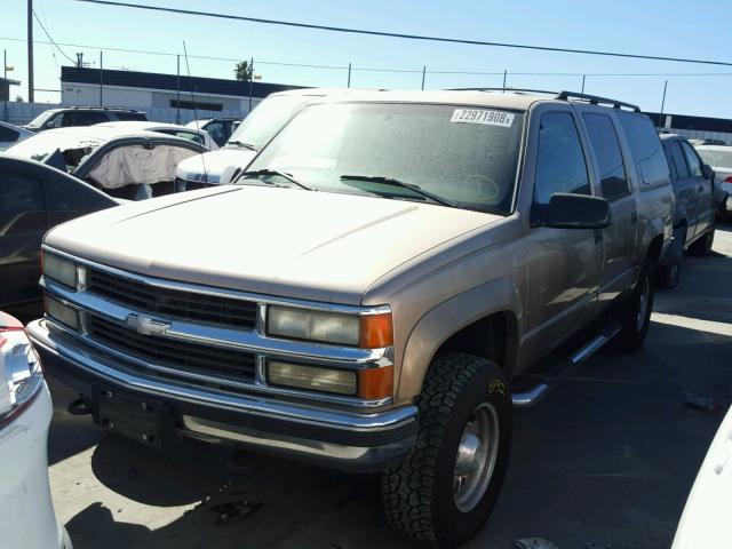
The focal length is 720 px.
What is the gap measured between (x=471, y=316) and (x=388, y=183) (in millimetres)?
1017

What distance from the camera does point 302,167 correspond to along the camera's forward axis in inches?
161

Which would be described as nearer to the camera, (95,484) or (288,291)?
(288,291)

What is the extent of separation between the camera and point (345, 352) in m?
2.58

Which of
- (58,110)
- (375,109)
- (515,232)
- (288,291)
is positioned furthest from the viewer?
(58,110)

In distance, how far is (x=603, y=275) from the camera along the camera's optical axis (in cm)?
481

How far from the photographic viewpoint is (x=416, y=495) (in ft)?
9.47

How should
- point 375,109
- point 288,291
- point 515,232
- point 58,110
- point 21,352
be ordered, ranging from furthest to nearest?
point 58,110, point 375,109, point 515,232, point 288,291, point 21,352

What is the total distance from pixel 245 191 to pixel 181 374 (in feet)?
4.60

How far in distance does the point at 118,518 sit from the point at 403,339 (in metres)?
1.73

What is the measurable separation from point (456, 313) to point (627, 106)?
12.7 ft

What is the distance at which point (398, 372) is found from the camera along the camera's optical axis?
265 centimetres

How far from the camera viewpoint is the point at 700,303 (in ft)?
28.0

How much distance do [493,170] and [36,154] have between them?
6.53m

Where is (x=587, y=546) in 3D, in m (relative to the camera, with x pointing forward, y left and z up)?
(3.33, -1.03, -1.26)

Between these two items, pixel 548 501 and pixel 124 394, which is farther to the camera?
pixel 548 501

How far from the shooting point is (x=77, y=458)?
3928mm

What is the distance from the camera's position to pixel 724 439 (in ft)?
7.00

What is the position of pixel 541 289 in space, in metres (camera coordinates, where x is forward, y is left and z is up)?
(3.79, -0.93, -0.08)

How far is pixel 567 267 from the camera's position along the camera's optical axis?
411 cm

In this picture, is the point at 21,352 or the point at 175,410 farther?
the point at 175,410

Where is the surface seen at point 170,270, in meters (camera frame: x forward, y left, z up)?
(2.79, 0.76, 0.02)

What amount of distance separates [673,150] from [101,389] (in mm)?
9207
